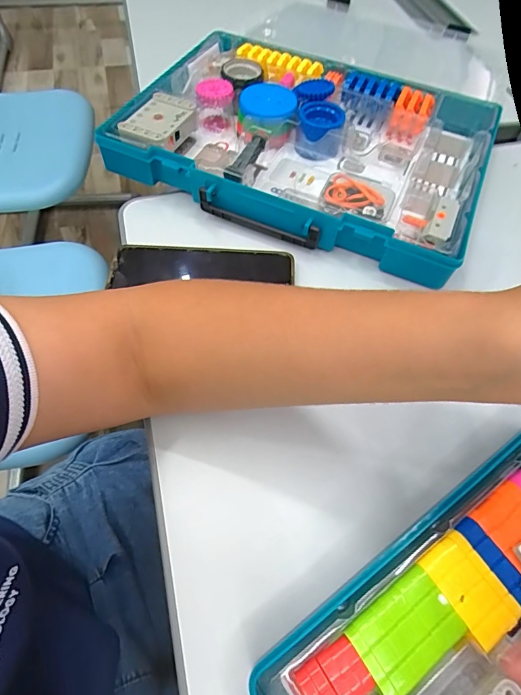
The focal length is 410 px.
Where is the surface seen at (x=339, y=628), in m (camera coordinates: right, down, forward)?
(0.041, 0.146, 0.212)

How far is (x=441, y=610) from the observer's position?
21.3 centimetres

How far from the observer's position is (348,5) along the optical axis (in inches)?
23.55

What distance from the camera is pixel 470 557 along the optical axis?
8.89 inches

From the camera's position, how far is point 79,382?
0.221 metres

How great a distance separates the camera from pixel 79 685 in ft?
0.927

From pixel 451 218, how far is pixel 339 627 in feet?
1.035

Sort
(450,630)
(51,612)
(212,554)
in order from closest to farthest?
(450,630) < (212,554) < (51,612)

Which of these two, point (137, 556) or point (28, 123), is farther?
point (28, 123)

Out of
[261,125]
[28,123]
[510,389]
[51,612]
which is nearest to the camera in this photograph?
[510,389]

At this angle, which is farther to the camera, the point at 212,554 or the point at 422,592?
the point at 212,554

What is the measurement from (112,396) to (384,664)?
200 mm

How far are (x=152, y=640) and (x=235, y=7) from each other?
1.099 m

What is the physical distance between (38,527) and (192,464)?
8.47 inches

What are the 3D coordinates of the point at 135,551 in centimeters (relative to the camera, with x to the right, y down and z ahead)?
(-12.0, 19.8, 39.6)

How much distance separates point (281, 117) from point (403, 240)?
0.184 m

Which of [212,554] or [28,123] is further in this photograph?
[28,123]

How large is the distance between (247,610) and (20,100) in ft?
3.652

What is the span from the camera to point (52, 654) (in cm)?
28.0

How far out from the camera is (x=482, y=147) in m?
0.405

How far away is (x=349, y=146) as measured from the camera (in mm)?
439

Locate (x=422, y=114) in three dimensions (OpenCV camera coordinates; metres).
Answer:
(0.168, -0.243, 0.426)

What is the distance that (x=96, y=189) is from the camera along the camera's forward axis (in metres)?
1.341
